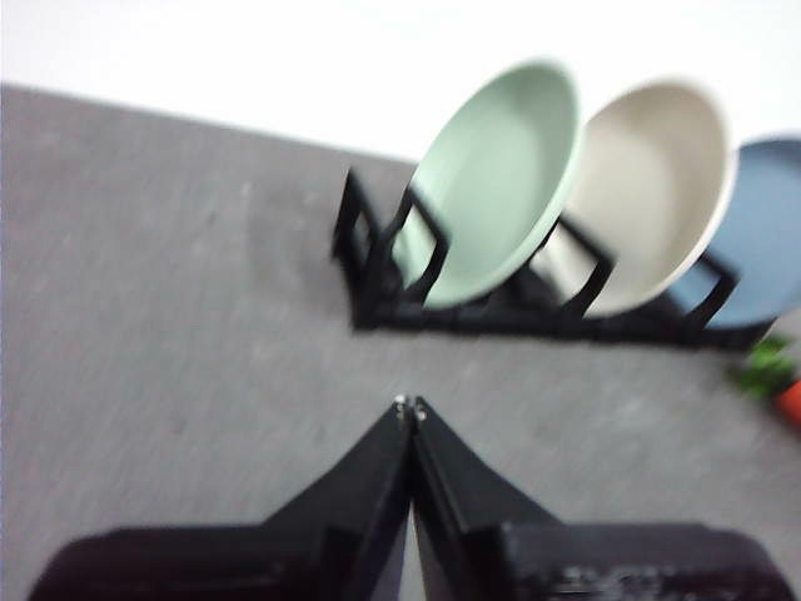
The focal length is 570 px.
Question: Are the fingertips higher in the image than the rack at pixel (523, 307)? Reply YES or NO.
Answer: NO

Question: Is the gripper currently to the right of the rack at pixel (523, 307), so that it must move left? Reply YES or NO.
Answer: NO

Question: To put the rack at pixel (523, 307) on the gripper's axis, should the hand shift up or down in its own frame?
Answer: Down

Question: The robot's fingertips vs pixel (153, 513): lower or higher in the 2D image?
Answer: Higher

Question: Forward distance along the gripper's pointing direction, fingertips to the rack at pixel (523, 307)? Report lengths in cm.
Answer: Approx. 35.6 centimetres

